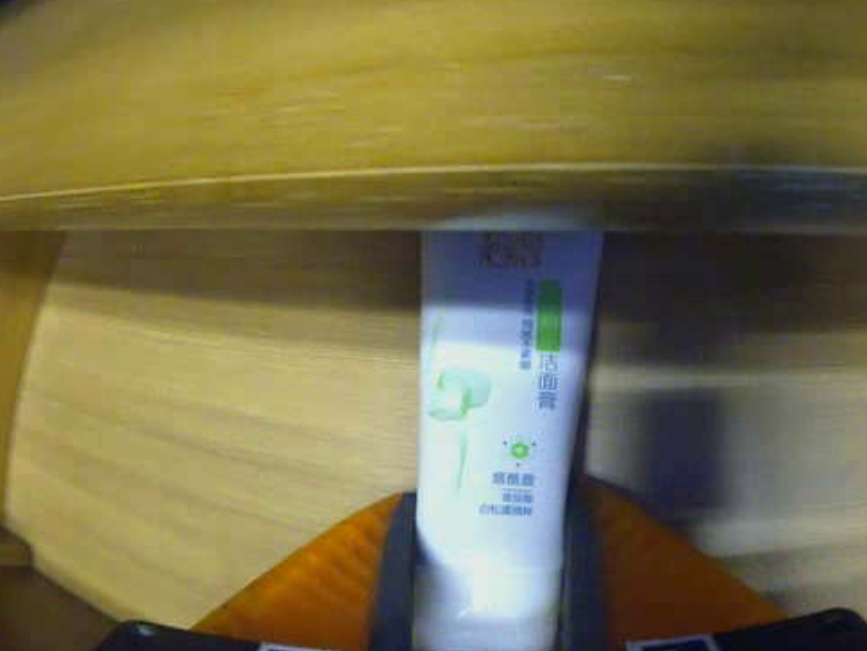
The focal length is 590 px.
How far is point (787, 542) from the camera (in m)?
0.145
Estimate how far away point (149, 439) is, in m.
0.198
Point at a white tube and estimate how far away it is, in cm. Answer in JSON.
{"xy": [501, 442], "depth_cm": 12.4}
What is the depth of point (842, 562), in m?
0.140
